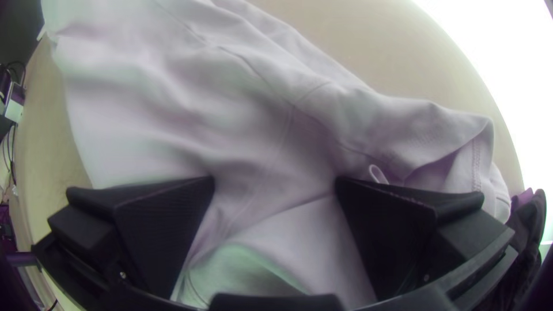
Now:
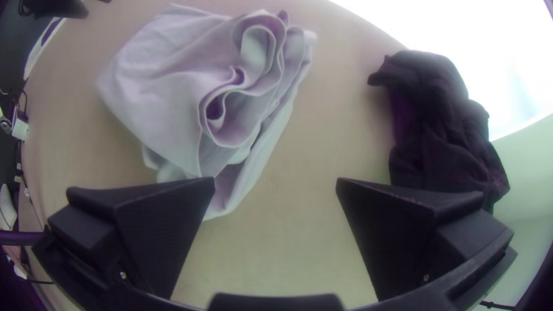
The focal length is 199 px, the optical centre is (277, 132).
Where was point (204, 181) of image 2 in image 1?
on the gripper
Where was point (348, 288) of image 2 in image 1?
out of view
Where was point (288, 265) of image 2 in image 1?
out of view
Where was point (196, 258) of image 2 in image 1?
out of view
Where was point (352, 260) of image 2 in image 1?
out of view
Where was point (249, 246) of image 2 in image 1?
out of view
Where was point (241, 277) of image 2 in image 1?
out of view
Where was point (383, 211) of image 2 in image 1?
on the gripper
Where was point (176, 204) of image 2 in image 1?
on the gripper
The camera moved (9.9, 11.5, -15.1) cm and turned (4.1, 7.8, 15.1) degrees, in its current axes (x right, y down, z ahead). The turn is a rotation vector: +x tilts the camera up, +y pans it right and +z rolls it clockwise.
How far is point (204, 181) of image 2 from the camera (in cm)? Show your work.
Same point in image 1: it moves with the camera, so can't triangulate
Estimated depth ≈ 9.1 cm
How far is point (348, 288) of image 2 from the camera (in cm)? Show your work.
Same point in image 1: out of view, so can't triangulate
Estimated depth ≈ 18.2 cm
